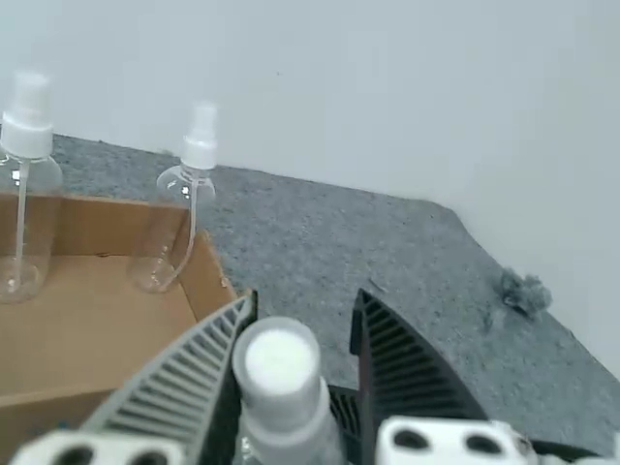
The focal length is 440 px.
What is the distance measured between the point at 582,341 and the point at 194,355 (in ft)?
2.349

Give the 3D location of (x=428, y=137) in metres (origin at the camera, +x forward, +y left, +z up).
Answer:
(0.768, -0.213, 0.175)

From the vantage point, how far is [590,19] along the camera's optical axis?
2.232ft

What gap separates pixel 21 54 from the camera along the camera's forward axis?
0.471m

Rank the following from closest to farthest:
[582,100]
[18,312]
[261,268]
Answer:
1. [18,312]
2. [261,268]
3. [582,100]

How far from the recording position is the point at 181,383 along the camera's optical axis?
0.297ft

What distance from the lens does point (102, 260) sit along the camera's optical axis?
1.295 ft

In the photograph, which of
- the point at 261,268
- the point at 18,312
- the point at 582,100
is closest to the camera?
the point at 18,312

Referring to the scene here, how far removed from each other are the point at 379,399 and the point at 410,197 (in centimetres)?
78.6

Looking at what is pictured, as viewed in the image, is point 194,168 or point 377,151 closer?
point 194,168

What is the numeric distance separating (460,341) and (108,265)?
0.396 meters

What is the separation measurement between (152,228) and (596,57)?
2.288 feet

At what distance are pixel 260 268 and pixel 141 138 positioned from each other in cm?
25.5

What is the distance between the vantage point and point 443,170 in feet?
2.740

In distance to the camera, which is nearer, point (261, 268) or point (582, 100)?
point (261, 268)

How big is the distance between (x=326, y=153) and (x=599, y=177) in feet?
1.347

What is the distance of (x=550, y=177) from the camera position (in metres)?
0.720

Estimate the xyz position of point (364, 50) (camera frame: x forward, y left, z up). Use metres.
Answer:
(0.618, -0.081, 0.263)

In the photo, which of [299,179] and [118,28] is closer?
[118,28]

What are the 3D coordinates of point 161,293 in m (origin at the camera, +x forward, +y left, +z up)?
(0.395, 0.132, -0.050)

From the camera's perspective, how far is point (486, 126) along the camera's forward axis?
0.799 m

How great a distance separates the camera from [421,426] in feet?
0.244

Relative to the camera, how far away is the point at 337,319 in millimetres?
472
